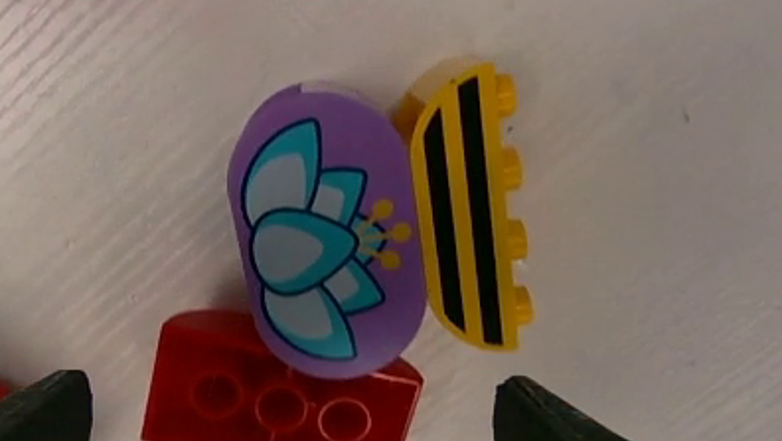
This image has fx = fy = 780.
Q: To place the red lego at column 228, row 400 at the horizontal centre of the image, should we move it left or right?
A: Right
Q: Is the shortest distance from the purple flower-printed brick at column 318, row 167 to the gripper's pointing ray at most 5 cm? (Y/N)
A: Y
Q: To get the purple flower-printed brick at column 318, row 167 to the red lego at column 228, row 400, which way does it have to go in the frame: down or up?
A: Down
